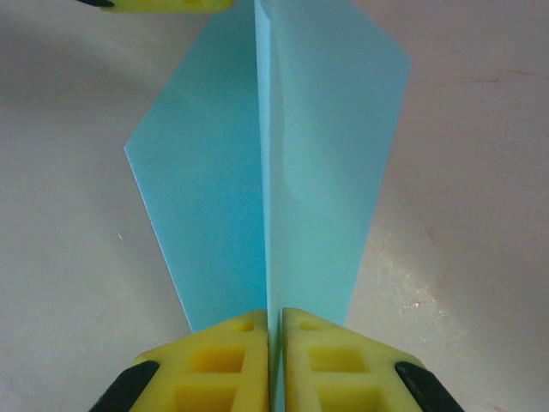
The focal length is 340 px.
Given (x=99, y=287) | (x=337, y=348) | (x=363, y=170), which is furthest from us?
(x=363, y=170)

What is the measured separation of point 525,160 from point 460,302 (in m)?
0.081

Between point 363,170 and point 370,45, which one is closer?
point 363,170

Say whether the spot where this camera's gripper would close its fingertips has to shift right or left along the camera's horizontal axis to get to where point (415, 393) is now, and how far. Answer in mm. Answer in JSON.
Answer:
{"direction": "right", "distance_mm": 22}

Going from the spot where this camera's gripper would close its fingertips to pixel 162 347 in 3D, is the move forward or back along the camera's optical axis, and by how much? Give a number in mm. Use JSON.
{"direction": "back", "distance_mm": 23}

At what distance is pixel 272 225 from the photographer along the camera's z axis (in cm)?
12.4

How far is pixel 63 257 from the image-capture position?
0.112 metres

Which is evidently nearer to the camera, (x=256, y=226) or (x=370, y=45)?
(x=256, y=226)

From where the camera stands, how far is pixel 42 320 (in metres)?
0.104

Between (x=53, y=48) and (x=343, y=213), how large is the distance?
139mm

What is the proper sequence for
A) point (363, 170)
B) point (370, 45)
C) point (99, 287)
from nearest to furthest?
point (99, 287), point (363, 170), point (370, 45)

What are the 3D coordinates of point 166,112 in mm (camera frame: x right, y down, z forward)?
(-43, -38, 137)

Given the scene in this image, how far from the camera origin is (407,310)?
0.123 meters

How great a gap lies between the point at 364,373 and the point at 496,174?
13.1 centimetres

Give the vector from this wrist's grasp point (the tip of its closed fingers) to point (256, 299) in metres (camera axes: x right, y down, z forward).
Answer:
(-0.007, -0.002, 0.022)

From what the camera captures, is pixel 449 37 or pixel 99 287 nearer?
pixel 99 287

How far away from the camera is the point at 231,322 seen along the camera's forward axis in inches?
3.22

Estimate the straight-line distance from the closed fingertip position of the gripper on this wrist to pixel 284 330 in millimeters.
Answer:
15

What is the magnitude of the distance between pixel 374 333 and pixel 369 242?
0.033 metres

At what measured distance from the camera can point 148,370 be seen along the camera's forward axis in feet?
0.202

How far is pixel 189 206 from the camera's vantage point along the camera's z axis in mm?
124

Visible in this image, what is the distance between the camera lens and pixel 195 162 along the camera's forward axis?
0.130 m

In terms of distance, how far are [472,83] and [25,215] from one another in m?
0.205

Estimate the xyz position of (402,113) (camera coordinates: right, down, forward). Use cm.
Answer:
(6.0, -4.3, 15.6)

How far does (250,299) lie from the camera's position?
11.5 cm

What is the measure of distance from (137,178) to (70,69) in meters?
0.058

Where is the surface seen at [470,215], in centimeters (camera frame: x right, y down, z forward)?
(8.4, 0.4, 14.1)
